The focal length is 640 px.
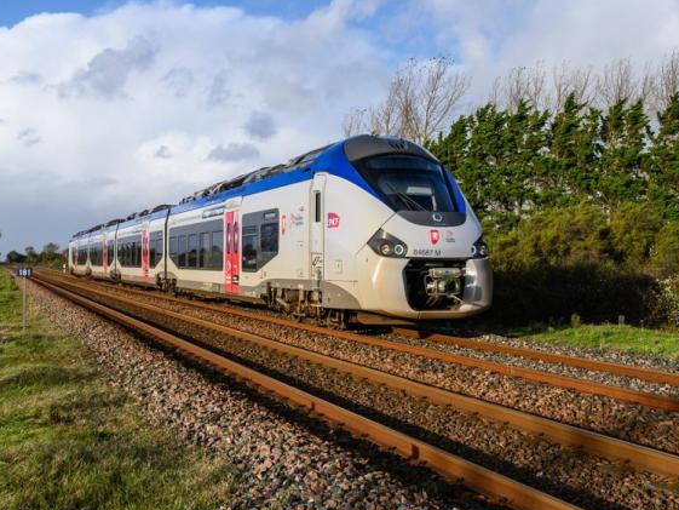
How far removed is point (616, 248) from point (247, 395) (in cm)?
2180

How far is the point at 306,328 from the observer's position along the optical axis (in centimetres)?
1328

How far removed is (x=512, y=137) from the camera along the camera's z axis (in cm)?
3765

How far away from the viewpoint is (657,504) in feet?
15.1

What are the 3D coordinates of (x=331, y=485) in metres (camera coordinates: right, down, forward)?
(-0.07, 1.78, 4.94)

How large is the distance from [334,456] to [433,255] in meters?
5.87

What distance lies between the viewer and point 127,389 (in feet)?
28.4

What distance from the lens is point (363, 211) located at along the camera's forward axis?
11070mm

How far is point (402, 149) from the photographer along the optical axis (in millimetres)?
11915

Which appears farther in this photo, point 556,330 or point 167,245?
point 167,245

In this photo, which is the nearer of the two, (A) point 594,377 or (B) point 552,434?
(B) point 552,434

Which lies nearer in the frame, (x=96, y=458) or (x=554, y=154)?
(x=96, y=458)

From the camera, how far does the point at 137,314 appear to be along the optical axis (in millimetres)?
18891

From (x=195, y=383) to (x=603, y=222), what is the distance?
22.4 meters

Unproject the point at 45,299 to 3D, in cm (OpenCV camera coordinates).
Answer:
(-1207, 184, 2588)

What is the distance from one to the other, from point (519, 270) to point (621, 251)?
33.5ft

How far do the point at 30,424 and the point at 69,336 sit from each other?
802cm

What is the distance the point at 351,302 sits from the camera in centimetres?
1129

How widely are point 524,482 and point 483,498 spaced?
0.52 metres

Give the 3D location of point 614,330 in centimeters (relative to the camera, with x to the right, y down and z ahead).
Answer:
(590, 161, 1380)

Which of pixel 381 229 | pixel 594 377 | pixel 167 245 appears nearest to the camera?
pixel 594 377

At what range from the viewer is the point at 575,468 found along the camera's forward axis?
17.6 feet

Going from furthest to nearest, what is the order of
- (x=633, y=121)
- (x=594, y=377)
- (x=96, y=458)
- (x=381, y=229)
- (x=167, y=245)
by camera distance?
1. (x=633, y=121)
2. (x=167, y=245)
3. (x=381, y=229)
4. (x=594, y=377)
5. (x=96, y=458)
